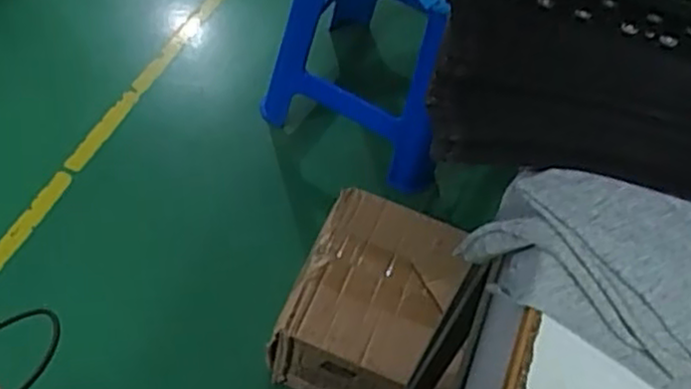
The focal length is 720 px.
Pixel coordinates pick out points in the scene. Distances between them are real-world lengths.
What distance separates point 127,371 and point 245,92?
2.117 ft

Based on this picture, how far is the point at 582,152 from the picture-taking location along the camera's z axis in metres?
0.387

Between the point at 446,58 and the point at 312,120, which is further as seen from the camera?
the point at 312,120

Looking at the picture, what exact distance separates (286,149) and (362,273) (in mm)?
456

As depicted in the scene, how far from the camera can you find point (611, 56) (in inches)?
15.40

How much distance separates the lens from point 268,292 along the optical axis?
138.5 centimetres

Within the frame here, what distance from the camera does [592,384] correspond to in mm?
313

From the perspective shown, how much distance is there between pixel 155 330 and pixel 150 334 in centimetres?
1.2

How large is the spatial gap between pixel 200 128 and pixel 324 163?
28.1 cm

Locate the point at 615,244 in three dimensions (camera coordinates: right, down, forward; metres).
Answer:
(0.124, 0.023, 0.348)

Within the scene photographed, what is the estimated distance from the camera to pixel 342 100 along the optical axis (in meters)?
1.415

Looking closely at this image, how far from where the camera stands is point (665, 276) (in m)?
0.340

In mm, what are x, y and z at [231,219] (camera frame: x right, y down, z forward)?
(-232, 50, 1452)

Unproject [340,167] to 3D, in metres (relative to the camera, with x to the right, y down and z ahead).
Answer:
(-0.011, -0.053, 1.459)

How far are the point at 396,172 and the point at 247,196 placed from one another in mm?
305

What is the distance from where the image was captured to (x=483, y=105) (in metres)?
0.396

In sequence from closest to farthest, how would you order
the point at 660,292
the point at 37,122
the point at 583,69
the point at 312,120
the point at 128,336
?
the point at 660,292 < the point at 583,69 < the point at 128,336 < the point at 312,120 < the point at 37,122

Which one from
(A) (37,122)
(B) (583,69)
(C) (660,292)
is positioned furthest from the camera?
(A) (37,122)

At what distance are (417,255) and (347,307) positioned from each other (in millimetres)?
150

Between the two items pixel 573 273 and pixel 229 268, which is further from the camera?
pixel 229 268

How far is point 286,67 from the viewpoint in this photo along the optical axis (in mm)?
1437

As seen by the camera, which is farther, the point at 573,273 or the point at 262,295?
the point at 262,295

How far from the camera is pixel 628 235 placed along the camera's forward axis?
1.154 ft
